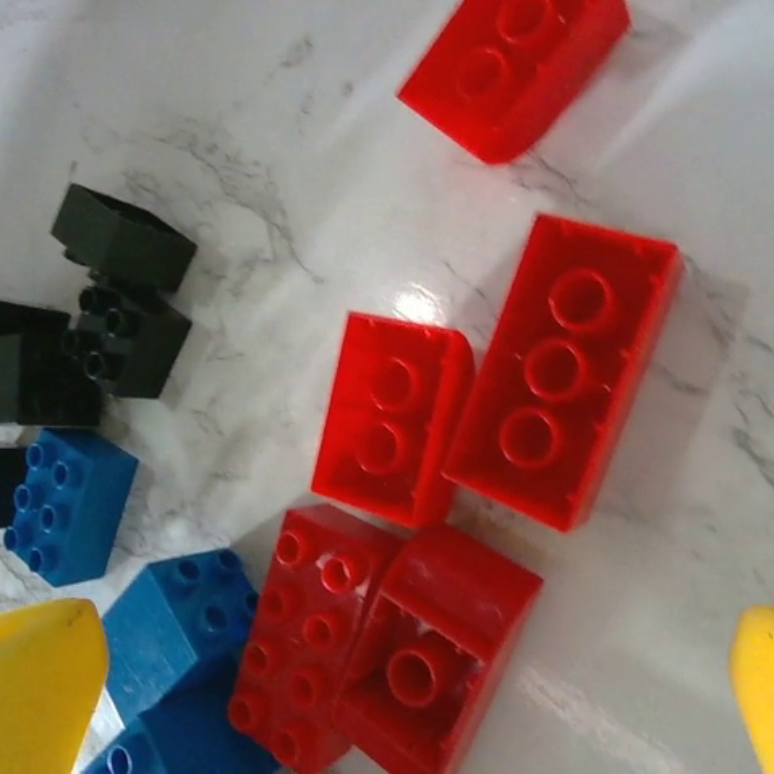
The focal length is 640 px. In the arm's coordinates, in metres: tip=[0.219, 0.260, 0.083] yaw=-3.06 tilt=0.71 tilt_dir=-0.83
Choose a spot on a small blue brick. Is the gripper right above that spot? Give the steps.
Small blue brick: at (178, 624)
Going straight down, the gripper lands at: (557, 567)
Error right in the image ≈ -0.096 m
Error up in the image ≈ -0.018 m
Image right, in the arm's axes = (cos(yaw), sin(yaw)) = (cos(-3.06), sin(-3.06)) = (-0.997, -0.082)
Image up, in the arm's axes = (-sin(yaw), cos(yaw)) = (0.082, -0.997)
Move = error right · image right + error up · image up = -0.096 · (-0.997, -0.082) + (-0.018) · (0.082, -0.997) = (0.094, 0.026) m
New position = tip + move = (0.219, 0.260) + (0.094, 0.026) = (0.313, 0.286) m
Distance to move = √(0.094² + 0.026²) = 0.098 m
Lined up (within 0.02 m)? 0.098 ≥ 0.02, so no
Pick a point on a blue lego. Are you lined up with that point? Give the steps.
Blue lego: at (70, 499)
Going straight down, the gripper lands at: (557, 567)
Error right in the image ≈ -0.162 m
Error up in the image ≈ 0.013 m
Image right, in the arm's axes = (cos(yaw), sin(yaw)) = (cos(-3.06), sin(-3.06)) = (-0.997, -0.082)
Image up, in the arm's axes = (-sin(yaw), cos(yaw)) = (0.082, -0.997)
Move = error right · image right + error up · image up = -0.162 · (-0.997, -0.082) + 0.013 · (0.082, -0.997) = (0.163, 0.000) m
New position = tip + move = (0.219, 0.260) + (0.163, 0.000) = (0.382, 0.260) m
Distance to move = √(0.163² + 0.000²) = 0.163 m
Lined up (within 0.02 m)? 0.163 ≥ 0.02, so no
